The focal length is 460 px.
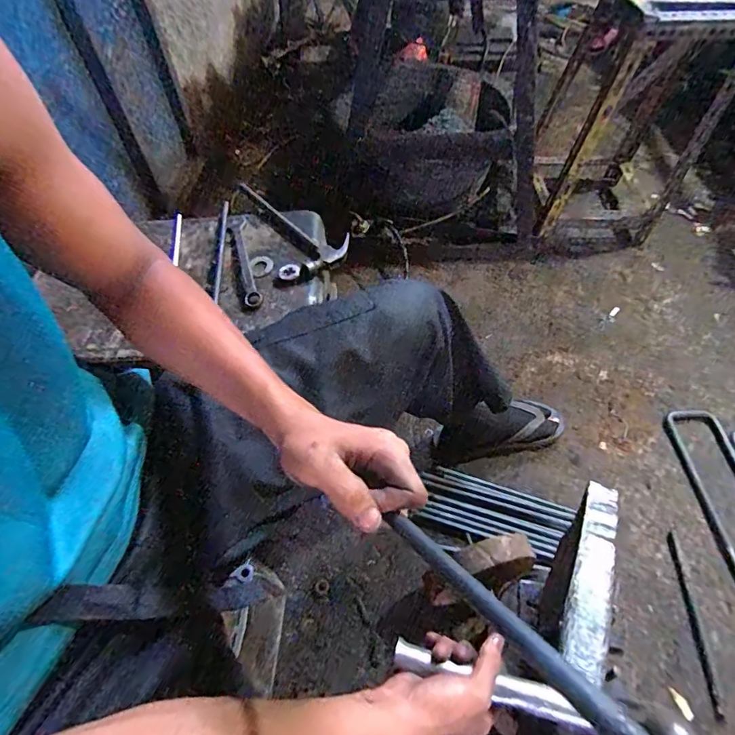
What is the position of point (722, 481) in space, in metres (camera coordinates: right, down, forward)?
(0.698, 0.225, 0.906)

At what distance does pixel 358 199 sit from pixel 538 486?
136.7cm

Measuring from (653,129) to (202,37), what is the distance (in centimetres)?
154.5

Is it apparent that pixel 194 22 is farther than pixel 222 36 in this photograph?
No

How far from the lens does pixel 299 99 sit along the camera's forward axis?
1910 mm

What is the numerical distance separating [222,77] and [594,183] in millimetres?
1430

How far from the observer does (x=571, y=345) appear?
44.14 inches

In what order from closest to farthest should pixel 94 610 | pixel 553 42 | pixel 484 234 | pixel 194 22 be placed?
pixel 94 610 → pixel 484 234 → pixel 194 22 → pixel 553 42

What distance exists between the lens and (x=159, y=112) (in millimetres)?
1292

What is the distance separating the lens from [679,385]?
41.27 inches

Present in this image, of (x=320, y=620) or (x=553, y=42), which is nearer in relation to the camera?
(x=320, y=620)

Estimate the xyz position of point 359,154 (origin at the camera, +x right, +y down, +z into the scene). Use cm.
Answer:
(-3.4, -84.2, 182.4)

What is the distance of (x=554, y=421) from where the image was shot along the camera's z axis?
94.9 cm

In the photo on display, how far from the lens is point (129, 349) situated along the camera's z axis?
2.266ft

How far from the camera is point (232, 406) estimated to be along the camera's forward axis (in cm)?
40.0

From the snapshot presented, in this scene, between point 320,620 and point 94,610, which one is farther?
point 320,620

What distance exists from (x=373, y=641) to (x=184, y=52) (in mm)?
1721

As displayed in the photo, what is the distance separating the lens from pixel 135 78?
117.6cm

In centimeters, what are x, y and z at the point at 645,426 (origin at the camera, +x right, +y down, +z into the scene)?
(60.3, 12.9, 99.8)

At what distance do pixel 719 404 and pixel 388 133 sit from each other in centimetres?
136.2

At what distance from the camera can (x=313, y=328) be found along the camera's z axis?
20.61 inches

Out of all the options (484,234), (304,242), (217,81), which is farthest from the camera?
(217,81)

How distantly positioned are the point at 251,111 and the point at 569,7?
1554 mm
